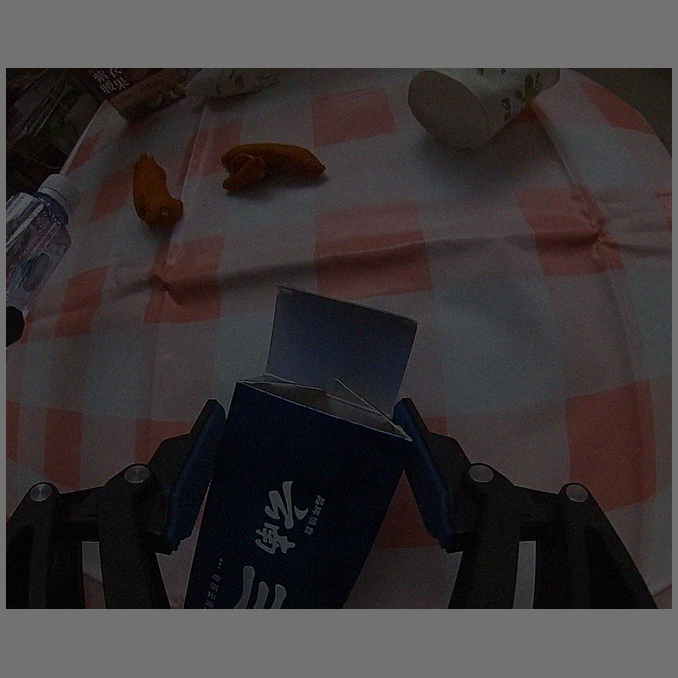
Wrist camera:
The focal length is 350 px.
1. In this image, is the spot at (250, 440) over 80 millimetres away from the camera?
Yes
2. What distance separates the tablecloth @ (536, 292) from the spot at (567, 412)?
57 millimetres
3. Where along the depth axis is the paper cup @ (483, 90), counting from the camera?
127 millimetres
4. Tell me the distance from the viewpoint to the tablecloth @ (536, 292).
142 millimetres
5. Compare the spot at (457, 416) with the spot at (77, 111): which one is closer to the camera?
The spot at (457, 416)
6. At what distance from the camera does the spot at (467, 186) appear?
165 millimetres
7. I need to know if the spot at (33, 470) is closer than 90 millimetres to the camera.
No
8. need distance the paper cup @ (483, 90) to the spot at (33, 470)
398 millimetres
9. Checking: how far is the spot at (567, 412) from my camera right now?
126 millimetres
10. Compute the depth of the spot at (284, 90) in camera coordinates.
224 millimetres
